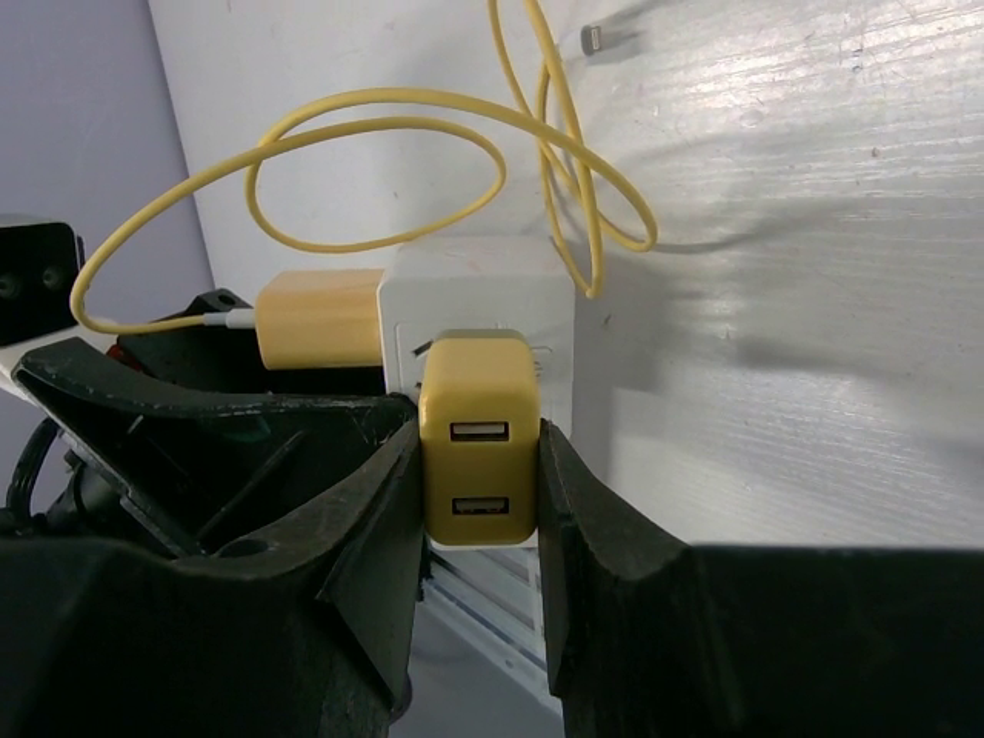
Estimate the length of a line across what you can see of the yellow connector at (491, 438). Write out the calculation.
Physical size ≈ 2.5 cm
Edges: (422, 438), (537, 438)
Size in pixels = 537 - 422 = 115 px
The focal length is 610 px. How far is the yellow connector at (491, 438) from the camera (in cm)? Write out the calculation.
Depth = focal length × physical size / size in pixels = 610 × 2.5 / 115 = 13.3 cm
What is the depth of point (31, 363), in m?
0.18
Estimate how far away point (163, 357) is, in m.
0.23
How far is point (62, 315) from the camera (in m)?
0.23
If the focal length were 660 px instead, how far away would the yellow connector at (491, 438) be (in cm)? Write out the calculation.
Depth = focal length × physical size / size in pixels = 660 × 2.5 / 115 = 14.3 cm
